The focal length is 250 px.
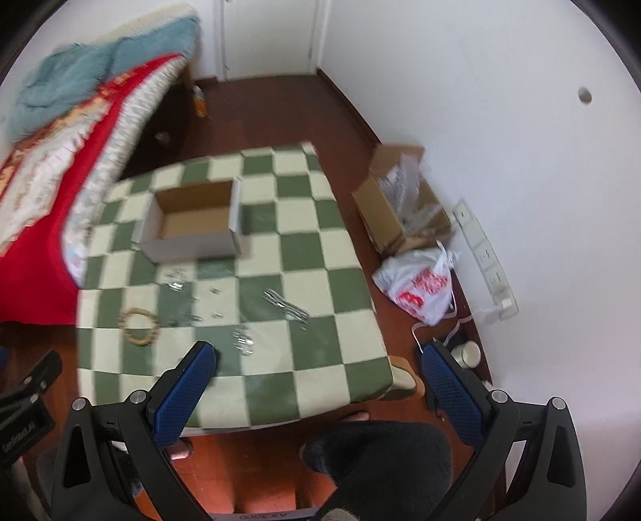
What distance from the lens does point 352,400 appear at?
322 millimetres

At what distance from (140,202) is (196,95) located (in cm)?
127.2

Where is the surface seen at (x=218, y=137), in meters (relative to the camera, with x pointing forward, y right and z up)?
(1.180, -0.572, 0.778)

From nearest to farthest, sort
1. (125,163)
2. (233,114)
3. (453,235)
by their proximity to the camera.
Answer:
1. (125,163)
2. (453,235)
3. (233,114)

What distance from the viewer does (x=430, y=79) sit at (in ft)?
2.236

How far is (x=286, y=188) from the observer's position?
47.7 cm

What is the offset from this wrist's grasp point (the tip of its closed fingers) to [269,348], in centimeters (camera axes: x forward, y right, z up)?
(21.1, -7.2, -7.2)

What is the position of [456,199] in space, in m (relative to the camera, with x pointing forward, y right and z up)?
(0.780, 0.504, 0.271)

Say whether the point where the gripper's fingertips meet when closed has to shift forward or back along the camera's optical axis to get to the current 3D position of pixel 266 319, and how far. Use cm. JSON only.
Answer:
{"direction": "forward", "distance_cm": 23.0}

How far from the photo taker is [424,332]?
81.3 centimetres

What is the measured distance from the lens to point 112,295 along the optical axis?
33.3 cm

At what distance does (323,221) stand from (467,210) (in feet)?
1.954

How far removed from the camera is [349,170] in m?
1.158

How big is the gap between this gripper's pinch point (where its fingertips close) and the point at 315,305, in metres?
0.250

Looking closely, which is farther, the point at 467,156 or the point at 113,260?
the point at 467,156

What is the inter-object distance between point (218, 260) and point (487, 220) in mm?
779

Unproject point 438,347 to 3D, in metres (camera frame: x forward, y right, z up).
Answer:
(0.094, 0.051, -0.032)

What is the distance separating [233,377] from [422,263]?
0.647m

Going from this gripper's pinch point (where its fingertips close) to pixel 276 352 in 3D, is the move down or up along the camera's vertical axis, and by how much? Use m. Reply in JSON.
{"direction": "down", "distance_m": 0.077}

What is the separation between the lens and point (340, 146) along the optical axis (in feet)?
4.065

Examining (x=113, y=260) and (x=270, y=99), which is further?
(x=270, y=99)

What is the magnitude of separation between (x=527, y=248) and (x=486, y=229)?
17.5 centimetres

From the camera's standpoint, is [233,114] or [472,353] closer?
[472,353]

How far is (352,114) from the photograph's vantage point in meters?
1.390

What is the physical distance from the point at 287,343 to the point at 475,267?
0.727 m

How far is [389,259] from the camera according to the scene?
85.6 cm

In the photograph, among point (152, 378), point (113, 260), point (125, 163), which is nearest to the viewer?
point (152, 378)
